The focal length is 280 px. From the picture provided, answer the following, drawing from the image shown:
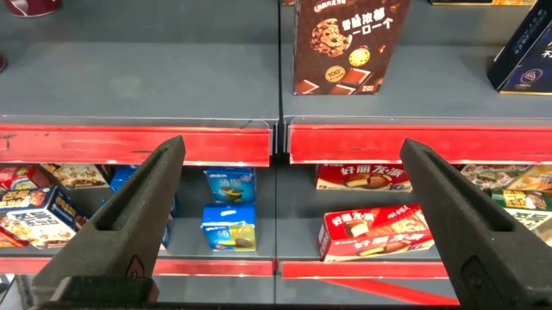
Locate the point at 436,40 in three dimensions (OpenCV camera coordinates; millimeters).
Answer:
(227, -160, 387)

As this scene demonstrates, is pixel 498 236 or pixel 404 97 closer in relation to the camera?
pixel 498 236

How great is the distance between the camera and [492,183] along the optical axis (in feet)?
2.181

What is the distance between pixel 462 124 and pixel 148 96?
1.095 ft

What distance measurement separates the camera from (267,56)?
1.170ft

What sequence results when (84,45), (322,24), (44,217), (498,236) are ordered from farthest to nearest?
(44,217) → (84,45) → (322,24) → (498,236)

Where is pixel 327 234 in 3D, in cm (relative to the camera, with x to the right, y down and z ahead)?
(11.1, 16.4, 58.2)

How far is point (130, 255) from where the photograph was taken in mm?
76

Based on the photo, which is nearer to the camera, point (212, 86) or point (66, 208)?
point (212, 86)

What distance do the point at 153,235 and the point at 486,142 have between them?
0.336m

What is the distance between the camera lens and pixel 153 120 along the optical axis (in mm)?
282

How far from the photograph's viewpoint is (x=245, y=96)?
308 mm

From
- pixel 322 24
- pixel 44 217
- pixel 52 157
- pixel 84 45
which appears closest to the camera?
pixel 322 24

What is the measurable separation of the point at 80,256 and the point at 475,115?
0.347 metres

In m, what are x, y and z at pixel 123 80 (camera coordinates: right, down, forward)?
(-0.170, -0.085, 0.320)

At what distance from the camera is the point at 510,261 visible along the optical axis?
0.225ft

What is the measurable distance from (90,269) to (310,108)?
0.259 metres

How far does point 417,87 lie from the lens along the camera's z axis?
0.322 m

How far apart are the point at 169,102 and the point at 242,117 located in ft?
0.267

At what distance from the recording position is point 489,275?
7.2 centimetres

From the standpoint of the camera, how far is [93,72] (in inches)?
12.91

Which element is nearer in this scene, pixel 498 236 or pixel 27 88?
pixel 498 236

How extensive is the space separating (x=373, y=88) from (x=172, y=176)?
264 millimetres
